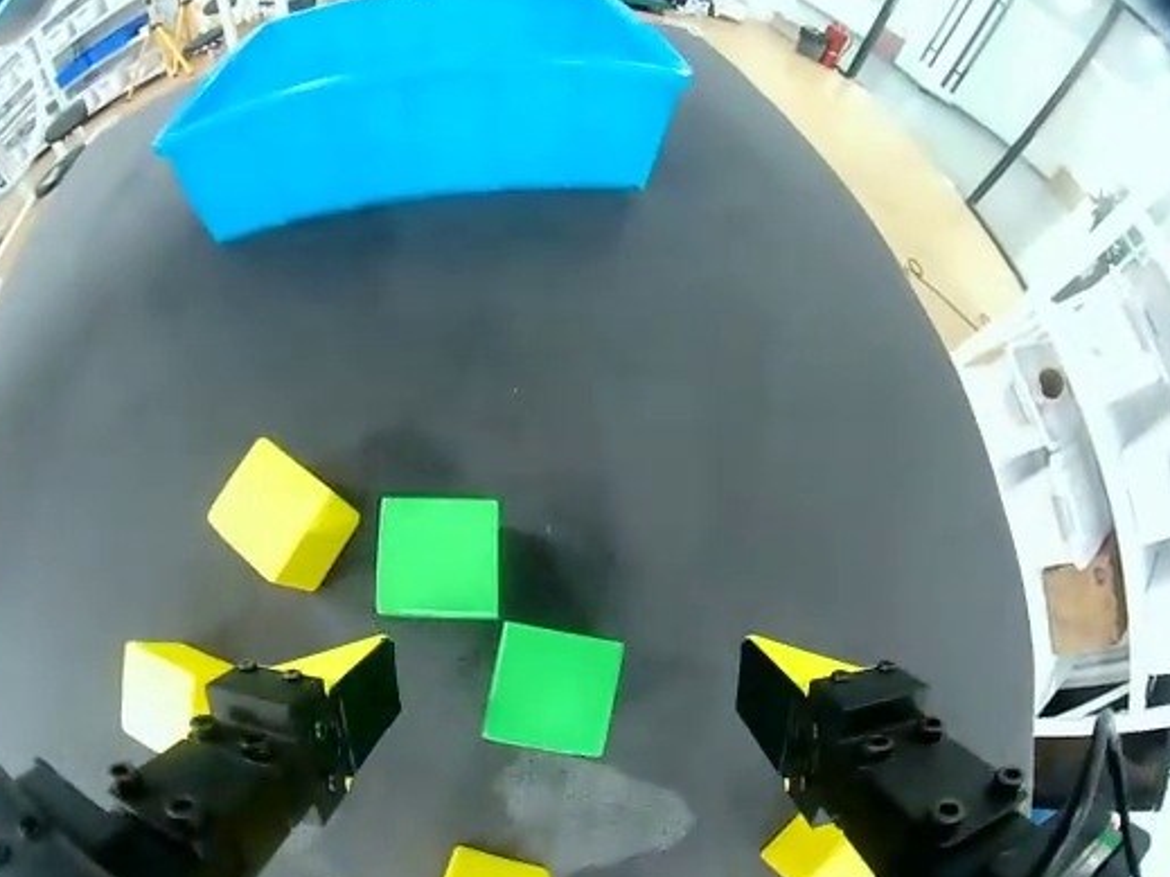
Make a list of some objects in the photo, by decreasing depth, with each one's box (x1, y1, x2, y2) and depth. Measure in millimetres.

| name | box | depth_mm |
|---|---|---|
| green cube | [374, 498, 500, 620] | 110 |
| yellow cube | [207, 437, 358, 591] | 106 |
| green cube | [482, 622, 624, 758] | 104 |
| yellow cube | [748, 636, 866, 692] | 87 |

